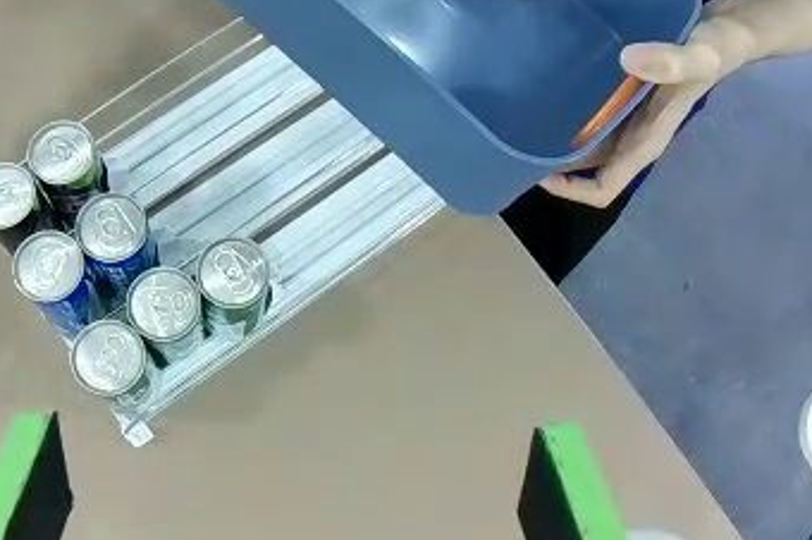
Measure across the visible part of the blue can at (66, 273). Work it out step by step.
Actual size: about 4.6 cm
Opposite edges: (37, 303), (83, 257)
Size in the image = sqrt((83 - 37)^2 + (303 - 257)^2) = 65 px
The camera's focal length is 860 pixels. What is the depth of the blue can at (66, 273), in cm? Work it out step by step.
Depth = focal length * actual size / size in the image = 860 * 4.6 / 65 = 60.9 cm
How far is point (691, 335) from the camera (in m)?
1.666
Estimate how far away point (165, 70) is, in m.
0.796
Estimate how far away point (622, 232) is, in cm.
172.2
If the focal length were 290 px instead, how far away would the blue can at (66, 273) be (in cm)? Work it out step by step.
Depth = focal length * actual size / size in the image = 290 * 4.6 / 65 = 20.5 cm
